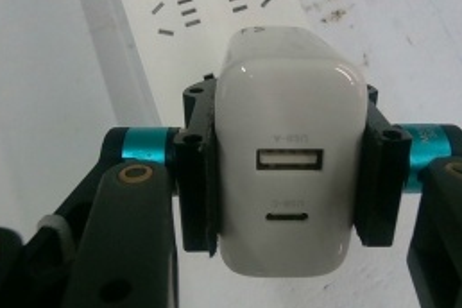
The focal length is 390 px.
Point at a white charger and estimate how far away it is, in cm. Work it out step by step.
Location: (290, 90)
Edge pixels: (219, 152), (359, 152)
Size in the image = 359 - 219 = 140 px
Actual size ≈ 3.2 cm
Distance from the camera = focal length * actual size / size in the image = 390 * 3.2 / 140 = 8.9 cm
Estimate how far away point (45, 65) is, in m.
0.218
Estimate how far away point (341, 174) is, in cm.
9.1
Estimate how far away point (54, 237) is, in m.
0.068
